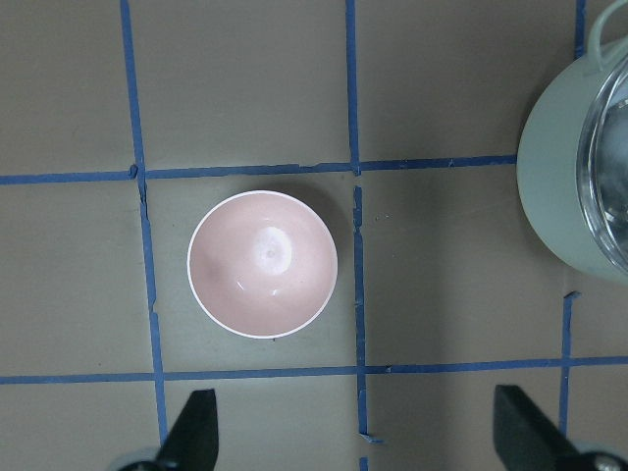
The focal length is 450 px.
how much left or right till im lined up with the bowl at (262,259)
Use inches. left 3.0 in
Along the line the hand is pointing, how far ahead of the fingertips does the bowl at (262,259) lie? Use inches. approximately 13.9 in
